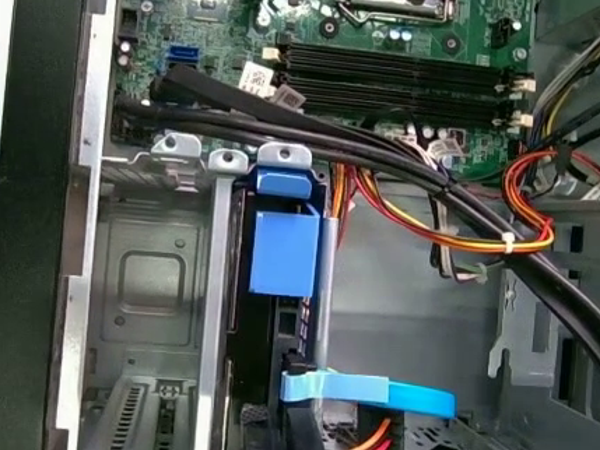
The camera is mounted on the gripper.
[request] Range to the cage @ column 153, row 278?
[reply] 31.6 centimeters.
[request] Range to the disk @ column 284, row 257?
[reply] 17.5 centimeters.
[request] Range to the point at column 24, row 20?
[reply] 14.3 centimeters.
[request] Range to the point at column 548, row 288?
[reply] 25.6 centimeters.
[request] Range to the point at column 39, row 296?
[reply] 14.5 centimeters.
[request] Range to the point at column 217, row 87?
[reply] 24.4 centimeters.
